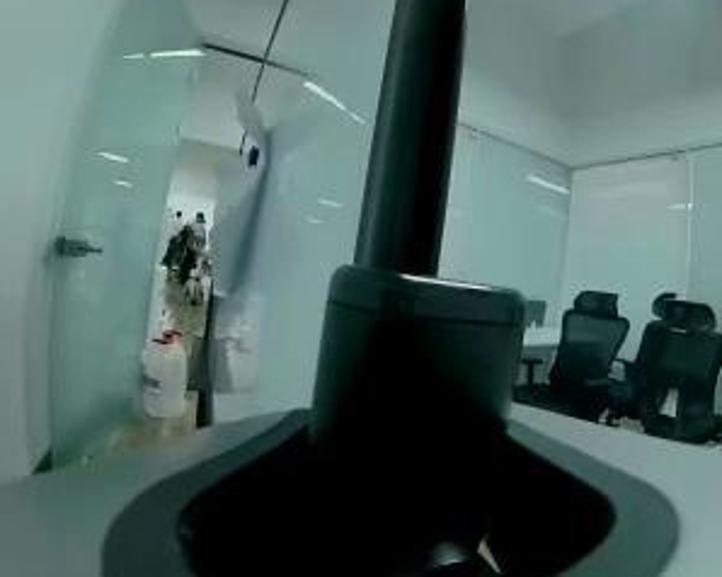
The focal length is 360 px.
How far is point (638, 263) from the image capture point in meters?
2.598

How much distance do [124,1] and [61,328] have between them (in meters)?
1.411

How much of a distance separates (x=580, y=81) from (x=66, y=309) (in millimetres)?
4398

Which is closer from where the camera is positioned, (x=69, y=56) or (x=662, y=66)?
(x=69, y=56)

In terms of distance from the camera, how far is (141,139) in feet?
5.411

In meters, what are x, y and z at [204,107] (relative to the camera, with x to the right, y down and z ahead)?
(-1.068, -1.186, 2.172)

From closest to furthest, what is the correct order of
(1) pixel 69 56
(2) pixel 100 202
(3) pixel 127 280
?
(1) pixel 69 56, (2) pixel 100 202, (3) pixel 127 280

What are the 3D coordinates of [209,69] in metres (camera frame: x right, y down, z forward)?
(-1.053, -1.459, 2.119)

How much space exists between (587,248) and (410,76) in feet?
11.885

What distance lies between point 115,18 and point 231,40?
1.026 meters

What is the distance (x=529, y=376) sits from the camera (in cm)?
249.0

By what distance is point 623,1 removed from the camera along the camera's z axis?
2.107 m

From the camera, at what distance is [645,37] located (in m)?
2.270

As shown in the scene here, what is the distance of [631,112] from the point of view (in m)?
2.534

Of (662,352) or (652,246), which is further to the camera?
(652,246)

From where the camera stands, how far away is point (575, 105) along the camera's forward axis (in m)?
3.046

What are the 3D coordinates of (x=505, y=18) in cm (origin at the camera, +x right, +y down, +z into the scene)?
(134.7, -249.7, 270.0)

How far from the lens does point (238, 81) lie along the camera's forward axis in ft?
7.201

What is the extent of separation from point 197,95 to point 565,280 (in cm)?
349.5

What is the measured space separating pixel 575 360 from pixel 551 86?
2.600 metres

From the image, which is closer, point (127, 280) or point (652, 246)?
point (127, 280)

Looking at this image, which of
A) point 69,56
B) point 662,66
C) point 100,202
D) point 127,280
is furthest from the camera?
point 662,66

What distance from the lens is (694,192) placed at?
2163 millimetres
